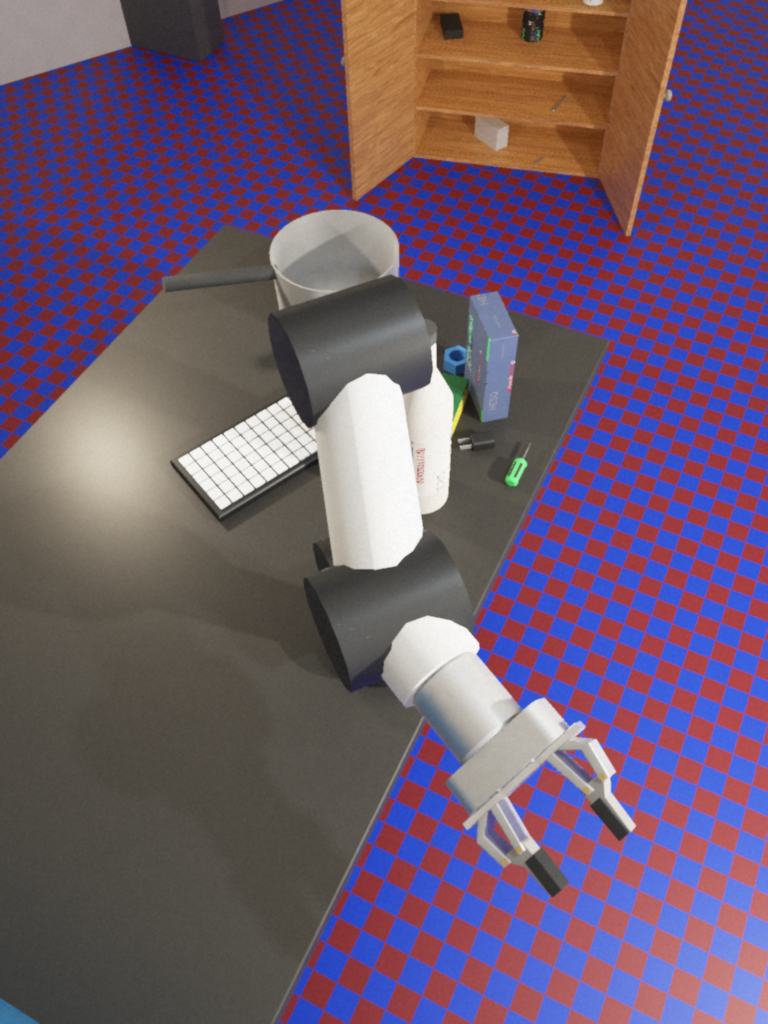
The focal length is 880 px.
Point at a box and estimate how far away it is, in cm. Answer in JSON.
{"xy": [490, 355], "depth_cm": 118.6}
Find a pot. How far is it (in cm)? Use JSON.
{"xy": [313, 258], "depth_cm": 147.4}
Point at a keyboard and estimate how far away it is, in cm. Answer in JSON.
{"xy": [249, 459], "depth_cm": 124.1}
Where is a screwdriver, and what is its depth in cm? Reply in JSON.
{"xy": [517, 469], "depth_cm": 121.8}
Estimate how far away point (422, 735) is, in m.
1.641
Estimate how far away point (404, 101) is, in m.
2.561
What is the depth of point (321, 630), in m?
0.726
